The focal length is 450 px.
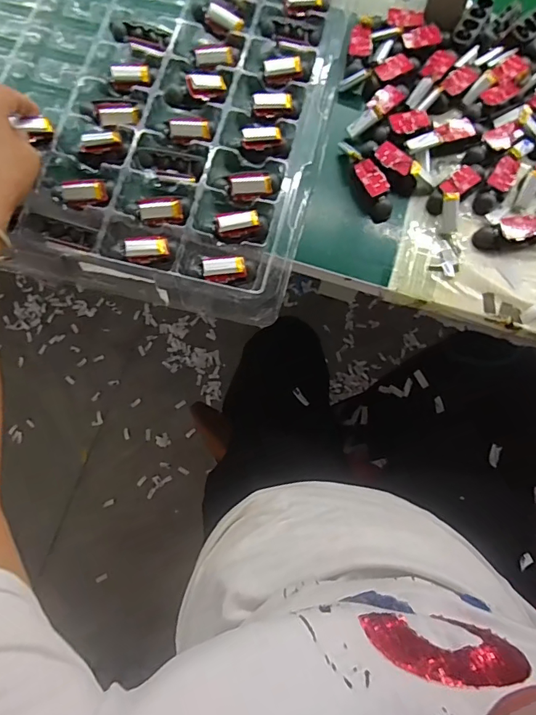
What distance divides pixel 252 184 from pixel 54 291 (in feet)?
3.047

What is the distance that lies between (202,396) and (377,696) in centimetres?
91.3

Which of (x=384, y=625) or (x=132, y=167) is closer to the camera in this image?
(x=384, y=625)

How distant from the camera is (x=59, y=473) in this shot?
1040 mm

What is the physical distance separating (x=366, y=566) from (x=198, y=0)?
1.827 feet

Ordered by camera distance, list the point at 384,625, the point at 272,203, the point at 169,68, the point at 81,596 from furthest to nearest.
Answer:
1. the point at 81,596
2. the point at 169,68
3. the point at 272,203
4. the point at 384,625

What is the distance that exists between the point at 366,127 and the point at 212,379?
780 mm

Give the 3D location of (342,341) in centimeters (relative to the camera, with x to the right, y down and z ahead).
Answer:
(19.3, -4.1, 116.2)

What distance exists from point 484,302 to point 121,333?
3.039 feet

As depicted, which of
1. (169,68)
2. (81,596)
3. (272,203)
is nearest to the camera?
(272,203)

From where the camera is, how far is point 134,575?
100.9 centimetres

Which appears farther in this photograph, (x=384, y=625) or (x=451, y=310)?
(x=451, y=310)

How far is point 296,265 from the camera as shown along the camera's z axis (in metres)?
0.416

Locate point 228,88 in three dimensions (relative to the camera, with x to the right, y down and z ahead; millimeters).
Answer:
(-37, -254, 424)

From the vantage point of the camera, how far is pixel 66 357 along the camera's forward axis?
112.2 centimetres

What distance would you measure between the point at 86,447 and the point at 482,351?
0.884 m

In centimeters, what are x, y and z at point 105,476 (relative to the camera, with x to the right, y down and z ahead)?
(-38.1, 27.8, 105.4)

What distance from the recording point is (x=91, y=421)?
1.088 meters

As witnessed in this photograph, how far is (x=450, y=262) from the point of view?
409mm

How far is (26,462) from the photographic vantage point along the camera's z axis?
1.037m

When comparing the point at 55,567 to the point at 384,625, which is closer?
the point at 384,625

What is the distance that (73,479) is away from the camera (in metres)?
1.043

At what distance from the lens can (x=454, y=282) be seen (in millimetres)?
409
